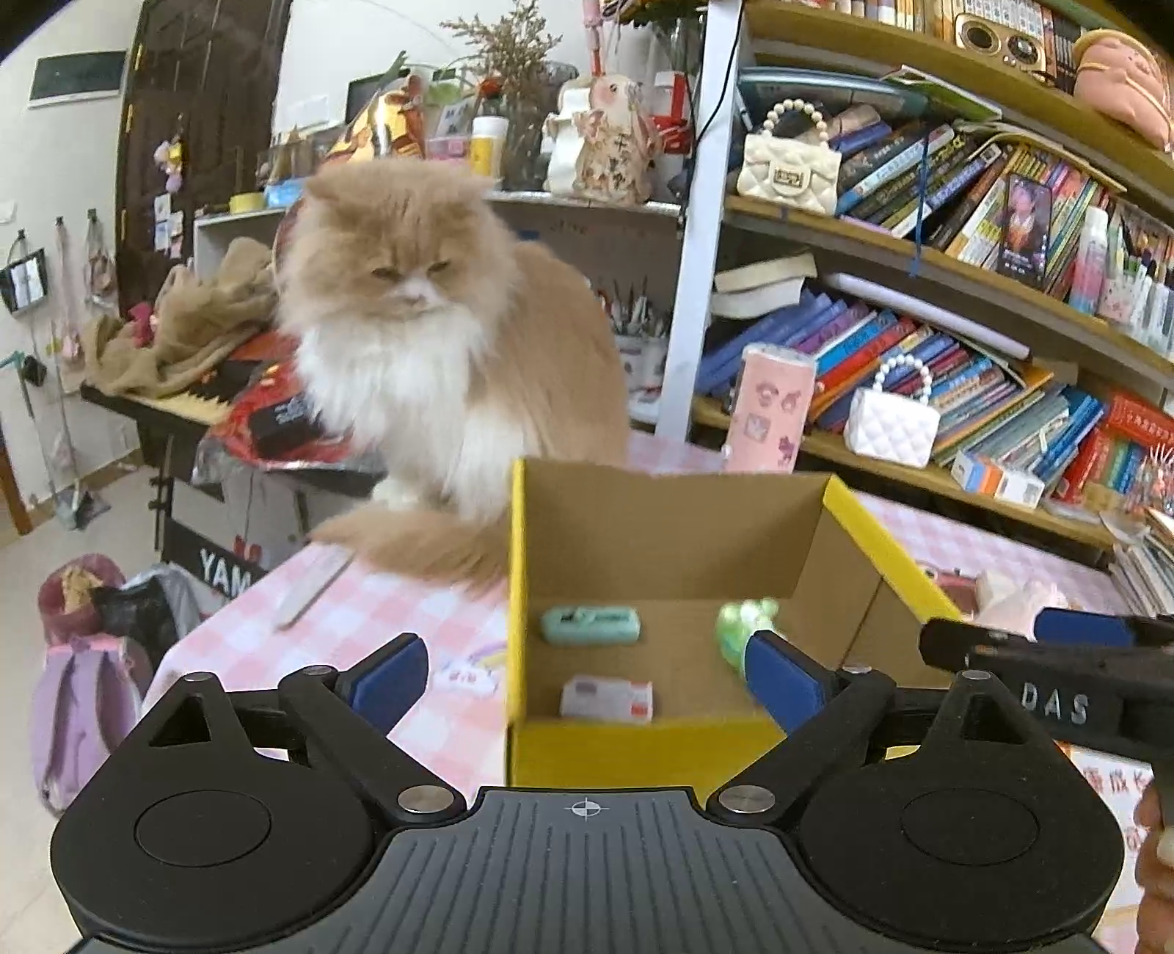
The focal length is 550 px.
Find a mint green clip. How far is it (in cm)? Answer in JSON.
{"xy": [591, 626], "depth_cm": 36.9}
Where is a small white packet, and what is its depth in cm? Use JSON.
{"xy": [607, 698], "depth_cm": 31.3}
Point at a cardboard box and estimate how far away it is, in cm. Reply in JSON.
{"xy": [866, 529], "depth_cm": 33.8}
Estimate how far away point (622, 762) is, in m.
0.190
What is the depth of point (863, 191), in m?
0.547
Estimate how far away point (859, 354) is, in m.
0.663
